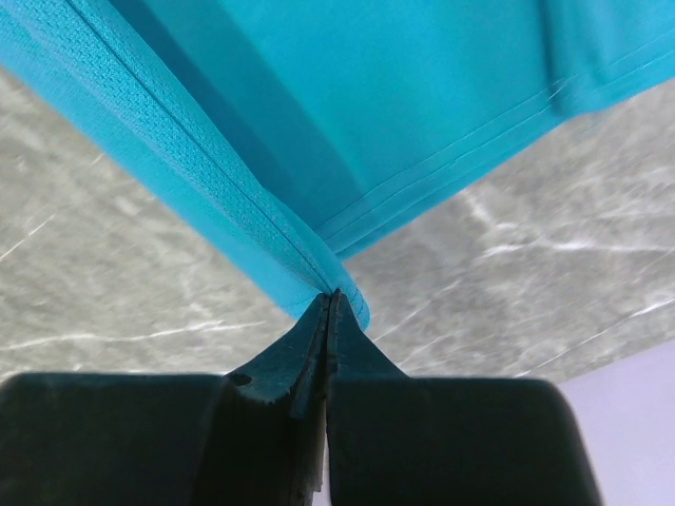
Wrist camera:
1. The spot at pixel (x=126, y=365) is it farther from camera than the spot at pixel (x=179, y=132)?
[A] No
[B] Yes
[B]
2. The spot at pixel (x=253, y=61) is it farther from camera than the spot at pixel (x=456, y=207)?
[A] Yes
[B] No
[B]
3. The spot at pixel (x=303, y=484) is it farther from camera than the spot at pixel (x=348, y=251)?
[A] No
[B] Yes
[A]
